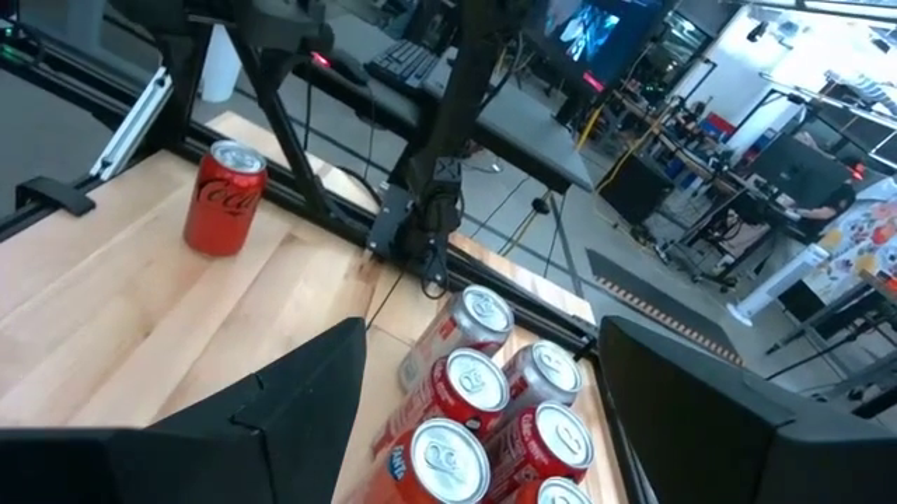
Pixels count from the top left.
Q: After turning the image a quarter turn counterclockwise, would the Coke Zero can at (471,324) sit below or above the red can at (231,175)?
A: above
Q: If a box is put right beside the red can at (231,175) on its left-hand side in the picture, is it horizontally closer to the Coke Zero can at (471,324) than the red can at (231,175) is?
A: no
Q: If the screen darkens row by row starting at the bottom, which of the red can at (231,175) or the Coke Zero can at (471,324) goes dark first?
A: the Coke Zero can
